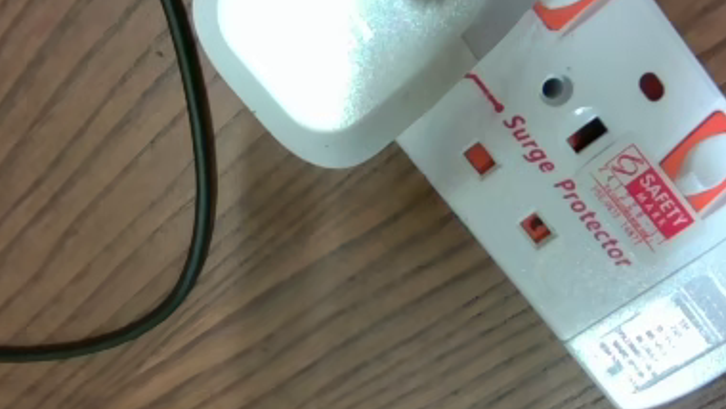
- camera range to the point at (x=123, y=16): 0.175 m.
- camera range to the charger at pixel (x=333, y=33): 0.114 m.
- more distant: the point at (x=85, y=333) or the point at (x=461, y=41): The point at (x=85, y=333).
